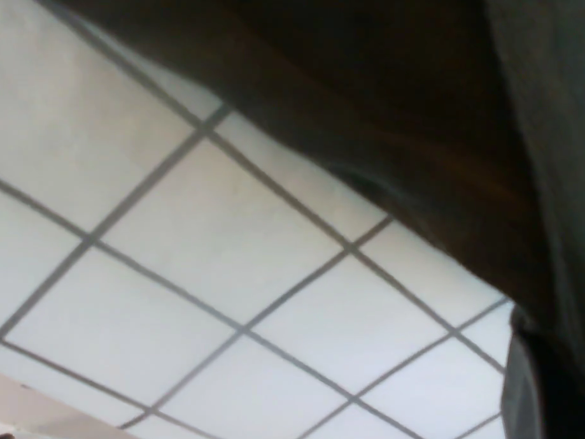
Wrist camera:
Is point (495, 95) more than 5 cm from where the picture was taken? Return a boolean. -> True
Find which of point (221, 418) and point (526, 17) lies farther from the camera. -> point (221, 418)
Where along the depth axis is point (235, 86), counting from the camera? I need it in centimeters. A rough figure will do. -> 12
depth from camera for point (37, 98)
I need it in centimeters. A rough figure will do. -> 13
